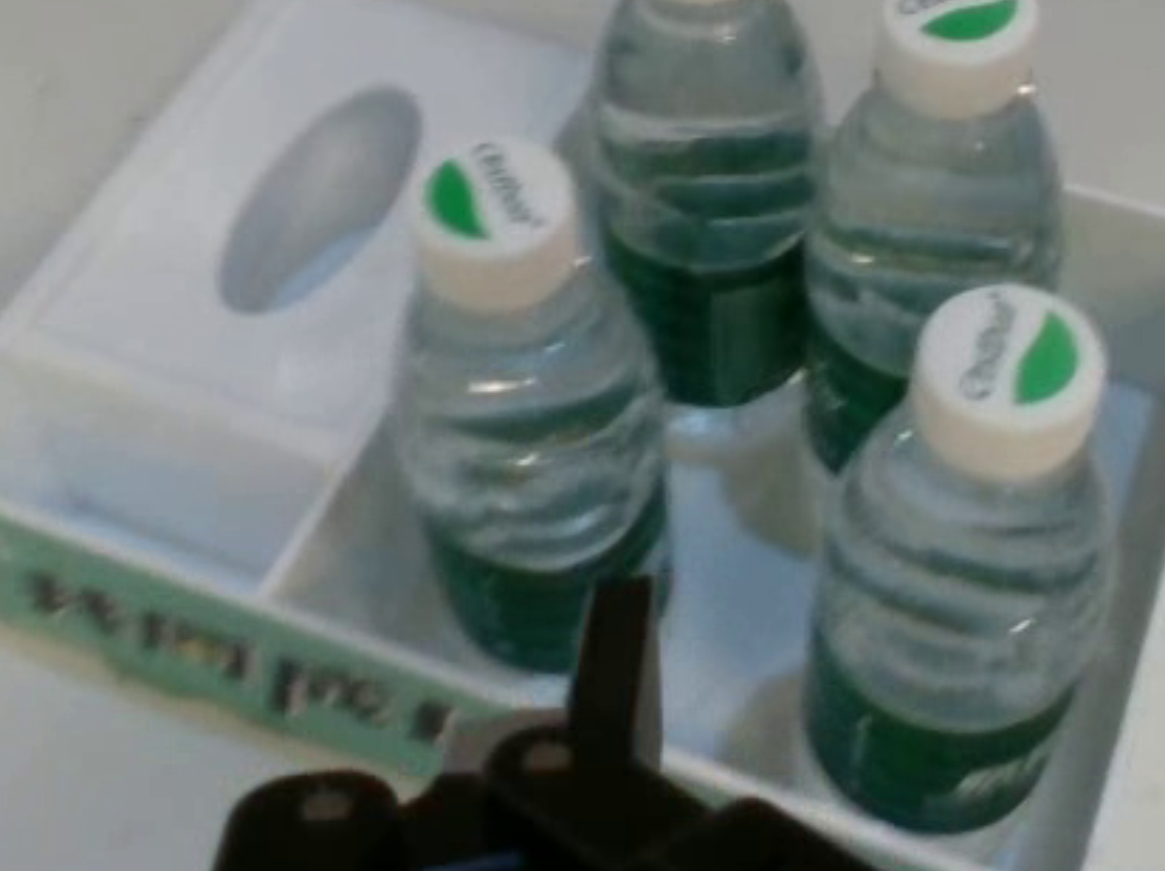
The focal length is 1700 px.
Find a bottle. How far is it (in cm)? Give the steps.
Location: (968, 551)
Endpoints: (823, 537), (1111, 579)
Size in pixels = √((1111 − 823)² + (579 − 537)²) = 291 px
True size ≈ 5.7 cm
Distance = focal length × true size / size in pixels = 1700 × 5.7 / 291 = 33.3 cm
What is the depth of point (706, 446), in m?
0.510
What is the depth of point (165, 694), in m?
0.469
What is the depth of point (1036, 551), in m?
0.319
